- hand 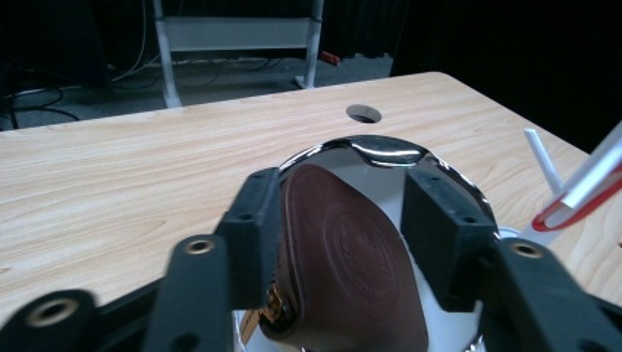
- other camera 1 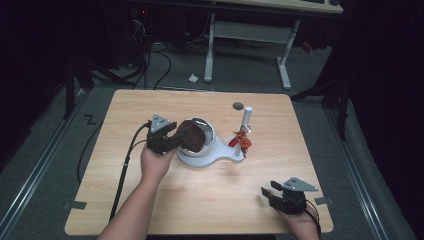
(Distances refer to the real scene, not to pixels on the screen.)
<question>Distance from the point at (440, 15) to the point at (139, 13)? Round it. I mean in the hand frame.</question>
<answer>About 54 inches.</answer>
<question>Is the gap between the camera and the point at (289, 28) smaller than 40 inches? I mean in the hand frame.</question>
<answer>No.</answer>
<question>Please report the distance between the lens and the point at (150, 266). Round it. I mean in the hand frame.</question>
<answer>About 9 inches.</answer>
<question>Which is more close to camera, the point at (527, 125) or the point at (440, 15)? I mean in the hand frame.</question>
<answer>The point at (527, 125).</answer>
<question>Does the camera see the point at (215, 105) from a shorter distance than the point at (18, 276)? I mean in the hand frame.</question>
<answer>No.</answer>
